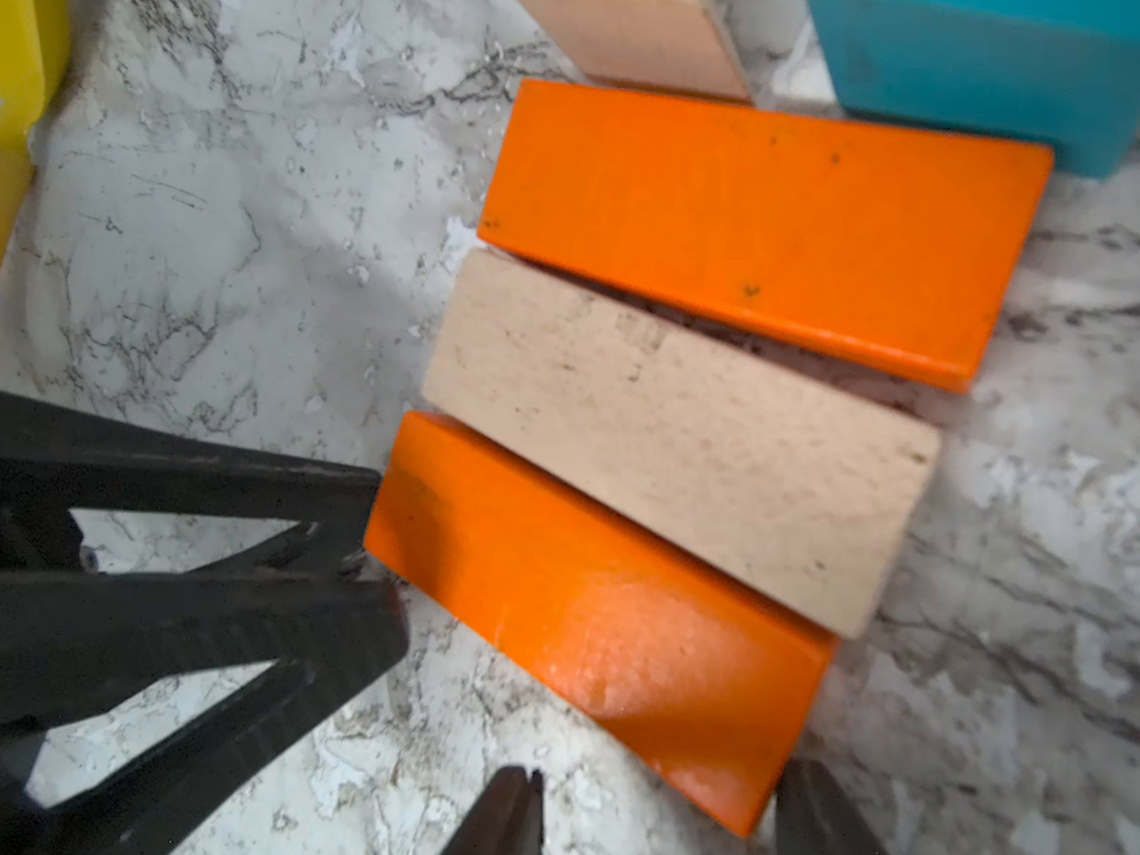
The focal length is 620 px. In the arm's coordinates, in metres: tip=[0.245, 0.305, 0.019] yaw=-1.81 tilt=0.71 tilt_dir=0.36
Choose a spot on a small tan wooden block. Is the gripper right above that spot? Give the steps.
Small tan wooden block: at (762, 467)
Where the gripper would land: (666, 783)
Gap right in the picture ~ 0.021 m
Gap up in the picture ~ 0.047 m
Picture right, in the arm's axes = (cos(yaw), sin(yaw)) = (cos(-1.81), sin(-1.81)) = (-0.237, -0.972)
Picture up, in the arm's axes = (-sin(yaw), cos(yaw)) = (0.972, -0.237)
Move = gap right * picture right + gap up * picture up = 0.021 * (-0.237, -0.972) + 0.047 * (0.972, -0.237) = (0.041, -0.032) m
Goal = tip + move = (0.245, 0.305) + (0.041, -0.032) = (0.286, 0.273) m
Length of the move = sqrt(0.041**2 + (-0.032)**2) = 0.052 m
Lined up (within 0.02 m)? 0.052 >= 0.02, so no
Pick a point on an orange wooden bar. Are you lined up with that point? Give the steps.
Orange wooden bar: at (665, 647)
Where the gripper would land: (666, 783)
Gap right in the picture ~ 0.007 m
Gap up in the picture ~ 0.023 m
Picture right, in the arm's axes = (cos(yaw), sin(yaw)) = (cos(-1.81), sin(-1.81)) = (-0.237, -0.972)
Picture up, in the arm's axes = (-sin(yaw), cos(yaw)) = (0.972, -0.237)
Move = gap right * picture right + gap up * picture up = 0.007 * (-0.237, -0.972) + 0.023 * (0.972, -0.237) = (0.021, -0.012) m
Goal = tip + move = (0.245, 0.305) + (0.021, -0.012) = (0.266, 0.293) m
Length of the move = sqrt(0.021**2 + (-0.012)**2) = 0.024 m
Lined up (within 0.02 m)? 0.024 >= 0.02, so no
